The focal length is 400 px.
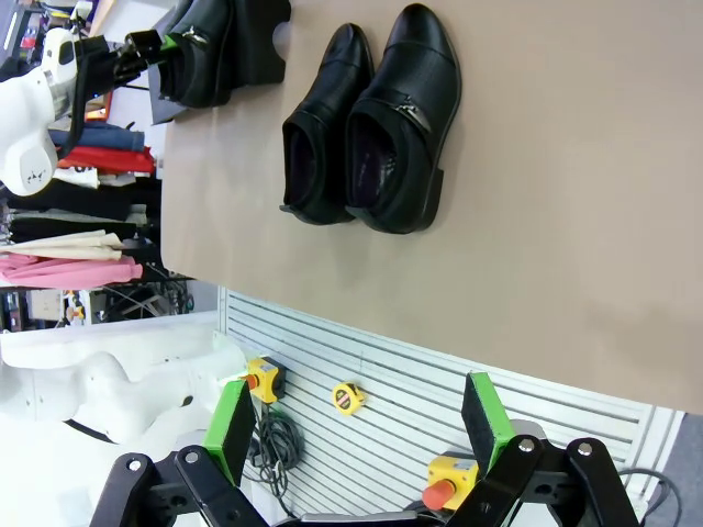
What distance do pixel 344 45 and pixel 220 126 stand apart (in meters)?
0.38

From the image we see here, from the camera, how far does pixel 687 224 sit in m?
0.26

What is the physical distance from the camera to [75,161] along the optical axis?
1.34 m

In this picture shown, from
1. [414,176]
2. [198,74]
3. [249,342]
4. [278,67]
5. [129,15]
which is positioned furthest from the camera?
[129,15]

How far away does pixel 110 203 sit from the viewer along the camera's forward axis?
1518 millimetres

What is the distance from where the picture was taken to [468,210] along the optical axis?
0.41m

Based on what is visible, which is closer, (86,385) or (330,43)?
(330,43)

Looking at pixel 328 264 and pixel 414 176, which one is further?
pixel 328 264

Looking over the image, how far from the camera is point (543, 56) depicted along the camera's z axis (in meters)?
0.33

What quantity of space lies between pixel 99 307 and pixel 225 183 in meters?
2.93

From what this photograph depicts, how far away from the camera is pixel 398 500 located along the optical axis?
67.0 centimetres

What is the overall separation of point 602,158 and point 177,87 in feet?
1.95

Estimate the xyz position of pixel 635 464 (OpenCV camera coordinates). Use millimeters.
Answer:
(375, 257, 386)

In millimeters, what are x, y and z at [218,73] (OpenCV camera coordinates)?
(-204, -302, 536)

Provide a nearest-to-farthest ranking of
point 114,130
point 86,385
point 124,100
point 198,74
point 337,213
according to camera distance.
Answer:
point 337,213 < point 198,74 < point 86,385 < point 114,130 < point 124,100

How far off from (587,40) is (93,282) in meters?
1.88

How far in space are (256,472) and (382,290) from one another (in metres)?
0.75

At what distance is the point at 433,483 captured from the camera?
1.711 feet

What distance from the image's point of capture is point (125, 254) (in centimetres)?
171.2

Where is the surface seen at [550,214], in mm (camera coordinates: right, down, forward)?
(190, -53, 347)

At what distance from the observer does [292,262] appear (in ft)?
1.99

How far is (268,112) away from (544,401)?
61.8 cm

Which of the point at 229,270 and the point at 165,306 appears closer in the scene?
the point at 229,270
